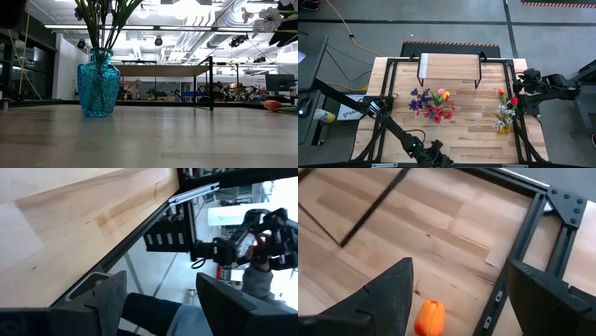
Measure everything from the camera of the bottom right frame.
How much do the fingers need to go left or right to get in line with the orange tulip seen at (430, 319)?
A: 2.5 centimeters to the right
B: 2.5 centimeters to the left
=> B
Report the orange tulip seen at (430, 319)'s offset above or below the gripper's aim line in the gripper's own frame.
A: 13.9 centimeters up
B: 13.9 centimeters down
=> B
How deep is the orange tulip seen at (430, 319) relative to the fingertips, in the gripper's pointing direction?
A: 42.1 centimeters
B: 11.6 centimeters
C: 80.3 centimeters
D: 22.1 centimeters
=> B
